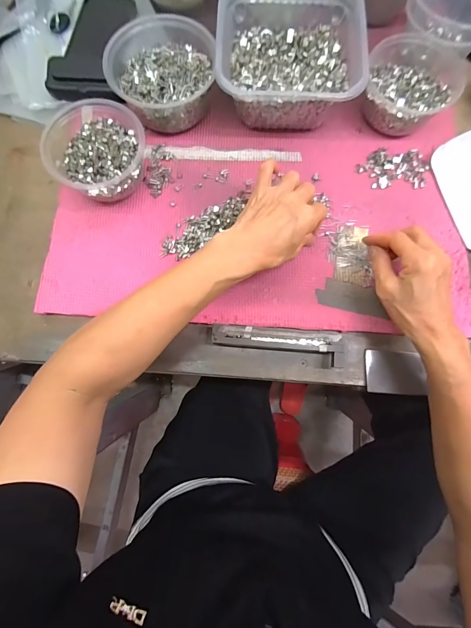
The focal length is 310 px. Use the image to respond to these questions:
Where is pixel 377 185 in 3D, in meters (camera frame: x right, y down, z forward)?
(0.186, -0.168, 0.400)

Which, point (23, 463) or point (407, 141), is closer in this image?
point (23, 463)

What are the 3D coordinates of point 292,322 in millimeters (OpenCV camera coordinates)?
(68, 10, 368)

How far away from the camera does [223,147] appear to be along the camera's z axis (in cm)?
41.8

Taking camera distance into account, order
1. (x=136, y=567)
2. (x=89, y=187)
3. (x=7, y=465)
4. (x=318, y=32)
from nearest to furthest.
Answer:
(x=7, y=465) → (x=136, y=567) → (x=89, y=187) → (x=318, y=32)

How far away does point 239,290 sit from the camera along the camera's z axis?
0.377 meters

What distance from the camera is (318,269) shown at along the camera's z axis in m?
0.379

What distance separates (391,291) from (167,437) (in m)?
0.446

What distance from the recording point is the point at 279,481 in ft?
1.850

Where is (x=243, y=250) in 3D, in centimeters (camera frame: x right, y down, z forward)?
(0.8, -6.1, 29.2)

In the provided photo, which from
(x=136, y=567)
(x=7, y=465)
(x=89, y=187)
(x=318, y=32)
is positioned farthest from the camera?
(x=318, y=32)

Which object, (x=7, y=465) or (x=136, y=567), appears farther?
(x=136, y=567)

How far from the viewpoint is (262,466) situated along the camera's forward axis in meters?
0.565

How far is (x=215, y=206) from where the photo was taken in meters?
0.393

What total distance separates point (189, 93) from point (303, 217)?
217 mm

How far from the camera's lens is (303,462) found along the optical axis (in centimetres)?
64.3

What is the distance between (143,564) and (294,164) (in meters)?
0.461

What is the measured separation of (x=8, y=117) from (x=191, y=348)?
1.421 feet

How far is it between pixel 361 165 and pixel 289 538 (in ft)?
1.520

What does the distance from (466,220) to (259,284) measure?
0.282 meters

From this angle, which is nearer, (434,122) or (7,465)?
(7,465)

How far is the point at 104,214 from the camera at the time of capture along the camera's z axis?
0.396 meters

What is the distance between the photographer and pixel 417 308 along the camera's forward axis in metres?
0.295
